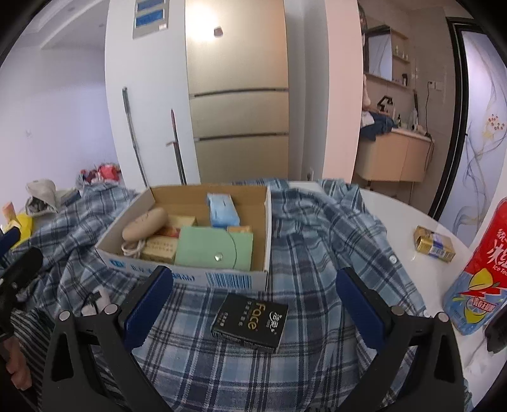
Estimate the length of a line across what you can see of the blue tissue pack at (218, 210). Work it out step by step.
Actual size: about 4.2 cm
Edge pixels: (209, 213), (235, 207)
Size in the image = sqrt((235 - 209)^2 + (213 - 207)^2) = 27 px
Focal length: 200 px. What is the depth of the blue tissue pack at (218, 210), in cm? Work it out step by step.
Depth = focal length * actual size / size in the image = 200 * 4.2 / 27 = 31.1 cm
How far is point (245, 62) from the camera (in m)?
0.759
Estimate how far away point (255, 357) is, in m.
0.143
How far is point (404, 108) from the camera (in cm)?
123.7
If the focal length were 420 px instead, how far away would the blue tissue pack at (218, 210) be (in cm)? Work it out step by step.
Depth = focal length * actual size / size in the image = 420 * 4.2 / 27 = 65.3 cm
